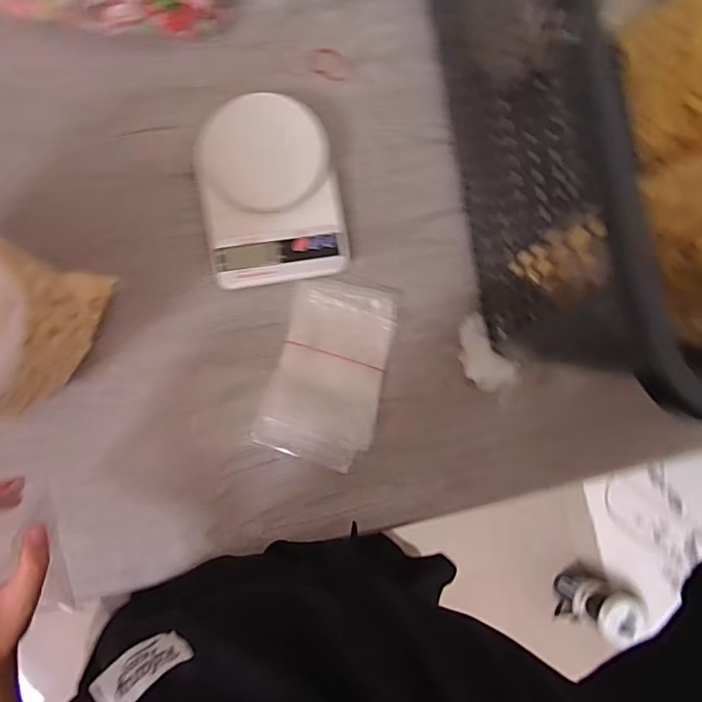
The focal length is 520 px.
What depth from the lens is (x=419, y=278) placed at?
20.75 inches

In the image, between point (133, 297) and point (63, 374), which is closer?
point (63, 374)

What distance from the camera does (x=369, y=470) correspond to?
50.5 cm

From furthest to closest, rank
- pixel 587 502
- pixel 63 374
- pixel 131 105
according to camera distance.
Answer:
1. pixel 587 502
2. pixel 131 105
3. pixel 63 374

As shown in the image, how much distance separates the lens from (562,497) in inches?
51.33

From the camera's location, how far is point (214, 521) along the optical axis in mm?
492

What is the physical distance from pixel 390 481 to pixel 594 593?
3.019ft

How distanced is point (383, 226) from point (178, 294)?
8.38 inches

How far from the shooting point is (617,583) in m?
1.172

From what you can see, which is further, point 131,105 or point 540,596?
point 540,596

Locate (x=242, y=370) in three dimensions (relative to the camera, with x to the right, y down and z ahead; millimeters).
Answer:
(-107, 20, 507)

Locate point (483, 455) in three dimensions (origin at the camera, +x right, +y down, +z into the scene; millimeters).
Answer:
(132, 107, 525)

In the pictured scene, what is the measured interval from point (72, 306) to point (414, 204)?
13.23 inches

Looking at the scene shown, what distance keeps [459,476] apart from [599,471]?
5.54 inches

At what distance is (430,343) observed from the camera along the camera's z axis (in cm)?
52.8

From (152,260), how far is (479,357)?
1.110ft

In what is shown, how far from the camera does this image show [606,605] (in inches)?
43.31

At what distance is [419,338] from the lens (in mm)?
527

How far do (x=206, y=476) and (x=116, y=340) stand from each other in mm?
158

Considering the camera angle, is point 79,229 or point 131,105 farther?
point 131,105

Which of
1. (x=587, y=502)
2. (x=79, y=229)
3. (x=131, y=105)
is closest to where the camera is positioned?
(x=79, y=229)

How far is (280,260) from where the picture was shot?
51.9cm

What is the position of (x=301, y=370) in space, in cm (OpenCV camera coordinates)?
(-4.8, 2.1, 50.0)
